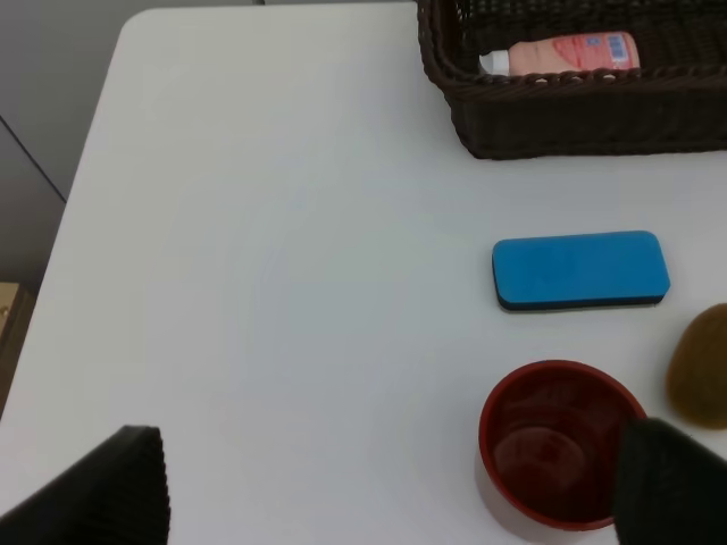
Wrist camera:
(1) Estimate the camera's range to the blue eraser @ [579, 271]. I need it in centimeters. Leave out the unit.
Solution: 45.8
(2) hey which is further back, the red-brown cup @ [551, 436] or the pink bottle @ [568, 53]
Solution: pink bottle
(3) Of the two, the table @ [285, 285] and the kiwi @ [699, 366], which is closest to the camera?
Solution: kiwi
